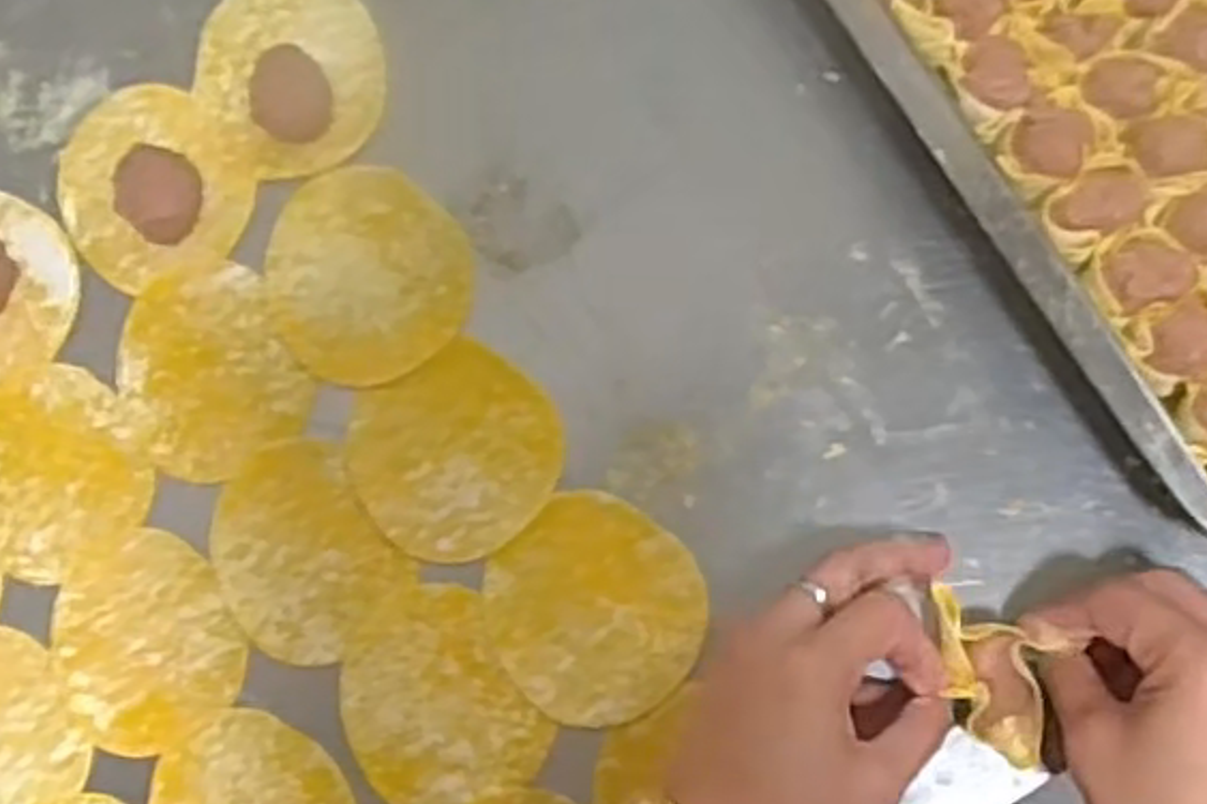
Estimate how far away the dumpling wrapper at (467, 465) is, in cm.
52.0
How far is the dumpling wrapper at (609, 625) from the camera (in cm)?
50.1
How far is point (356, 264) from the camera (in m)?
0.53
